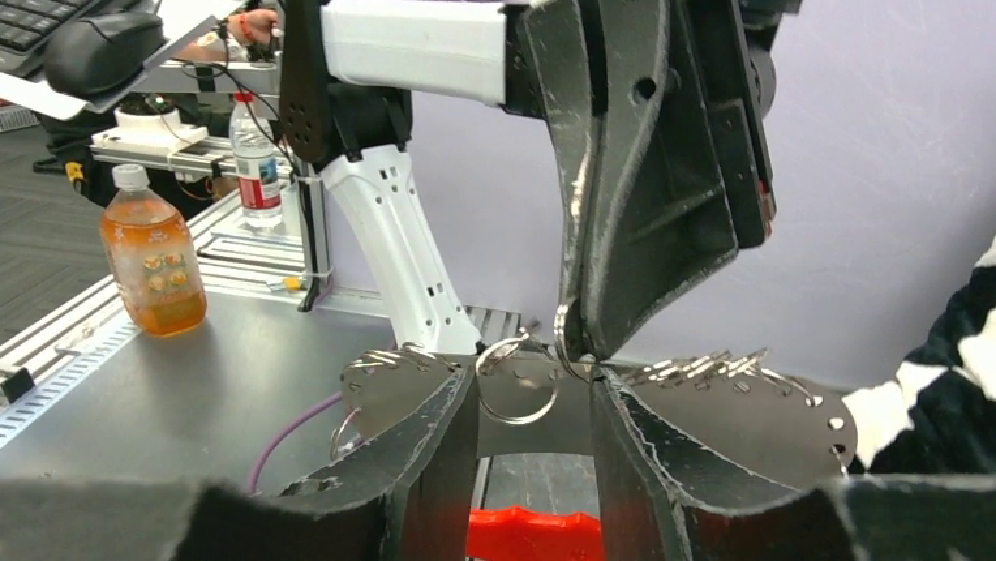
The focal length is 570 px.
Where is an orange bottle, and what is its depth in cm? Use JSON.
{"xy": [145, 231], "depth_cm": 62.6}
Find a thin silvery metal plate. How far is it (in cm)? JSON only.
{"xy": [785, 433], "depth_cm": 14.4}
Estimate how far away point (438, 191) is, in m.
0.764
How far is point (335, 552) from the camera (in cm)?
5.0
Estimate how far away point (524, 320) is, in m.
0.856
